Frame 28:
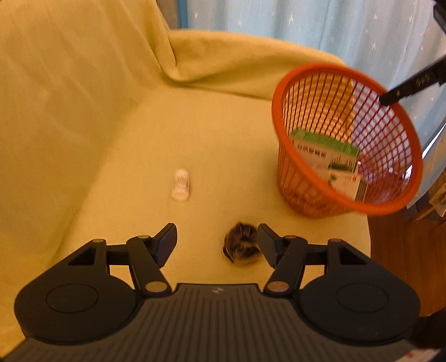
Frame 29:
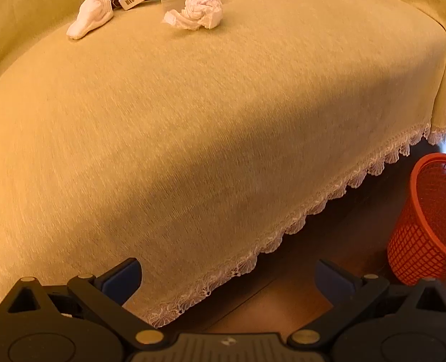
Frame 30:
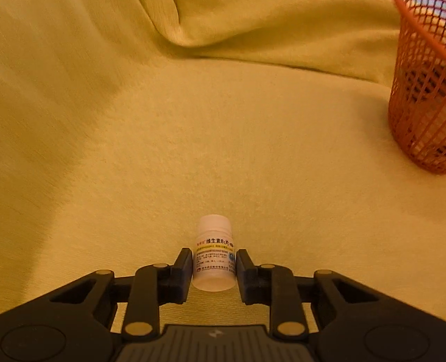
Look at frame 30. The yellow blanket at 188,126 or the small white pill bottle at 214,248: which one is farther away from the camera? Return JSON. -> {"answer": "yellow blanket"}
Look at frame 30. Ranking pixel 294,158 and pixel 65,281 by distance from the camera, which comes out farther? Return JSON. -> {"answer": "pixel 294,158"}
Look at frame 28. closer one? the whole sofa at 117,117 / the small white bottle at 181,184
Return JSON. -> {"answer": "small white bottle"}
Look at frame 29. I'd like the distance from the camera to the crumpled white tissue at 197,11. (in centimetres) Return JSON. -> {"answer_cm": 25.2}
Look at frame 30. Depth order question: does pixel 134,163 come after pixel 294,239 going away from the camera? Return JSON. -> {"answer": true}
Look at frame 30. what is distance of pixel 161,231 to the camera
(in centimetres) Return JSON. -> {"answer_cm": 18.2}
